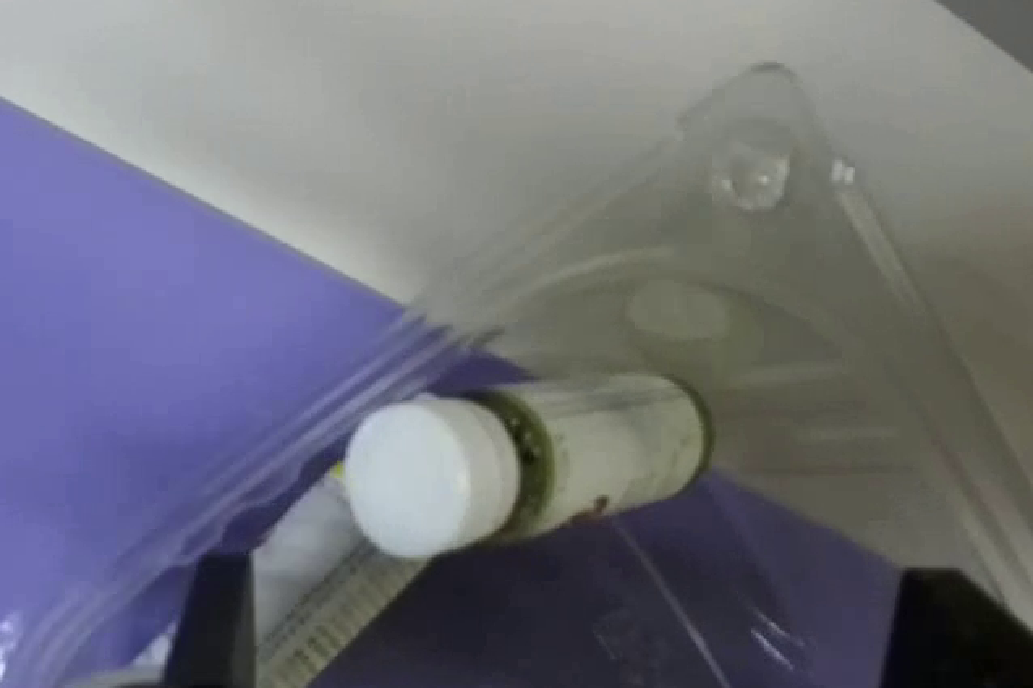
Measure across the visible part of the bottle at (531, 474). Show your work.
Physical span: about 2.1 cm
Edges: (515, 386), (543, 532)
Span in the image = sqrt((543 - 515)^2 + (532 - 386)^2) = 149 px
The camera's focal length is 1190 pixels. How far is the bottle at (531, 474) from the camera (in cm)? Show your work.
Depth = focal length * physical span / span in the image = 1190 * 2.1 / 149 = 16.8 cm
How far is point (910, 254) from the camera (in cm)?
24.5
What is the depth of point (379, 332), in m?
0.221
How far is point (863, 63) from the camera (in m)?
0.238
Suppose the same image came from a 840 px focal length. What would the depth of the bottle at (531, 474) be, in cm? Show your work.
Depth = focal length * physical span / span in the image = 840 * 2.1 / 149 = 11.8 cm
